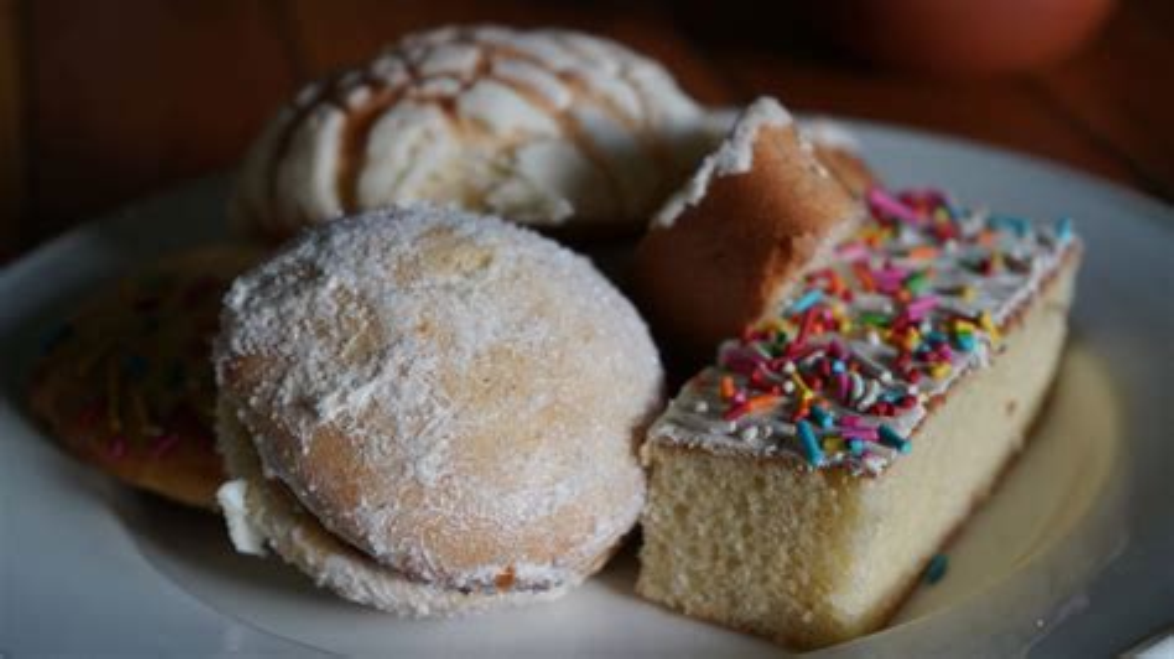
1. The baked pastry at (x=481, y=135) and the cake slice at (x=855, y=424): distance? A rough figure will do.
Around 0.12m.
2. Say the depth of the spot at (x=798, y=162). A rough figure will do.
Around 0.50m.
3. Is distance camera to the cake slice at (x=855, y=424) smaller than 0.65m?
Yes.
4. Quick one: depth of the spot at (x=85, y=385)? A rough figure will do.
Around 0.51m.
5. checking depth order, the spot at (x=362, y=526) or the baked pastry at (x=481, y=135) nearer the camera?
The spot at (x=362, y=526).
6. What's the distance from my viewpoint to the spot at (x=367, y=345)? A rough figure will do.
Around 0.45m.
